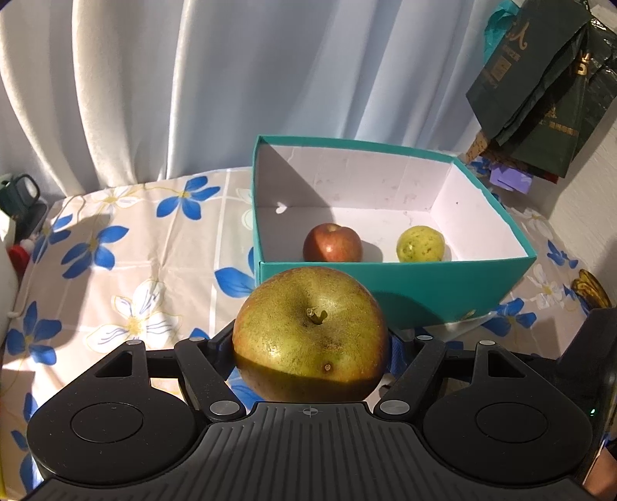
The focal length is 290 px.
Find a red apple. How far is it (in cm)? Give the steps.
Location: (331, 242)
Edge pixels: (304, 242), (361, 242)
Apparent span = 361 - 304 = 57 px
Physical span ≈ 5.9 cm
Distance = focal length × physical span / apparent span = 290 × 5.9 / 57 = 30.0 cm
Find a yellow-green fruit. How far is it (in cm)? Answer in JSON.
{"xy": [420, 244], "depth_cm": 31.4}
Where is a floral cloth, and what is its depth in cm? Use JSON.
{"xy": [153, 263], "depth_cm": 29.7}
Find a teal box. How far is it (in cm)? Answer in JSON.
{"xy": [378, 190], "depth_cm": 40.2}
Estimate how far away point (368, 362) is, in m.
0.099
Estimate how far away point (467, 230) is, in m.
0.360
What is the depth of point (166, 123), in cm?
35.1
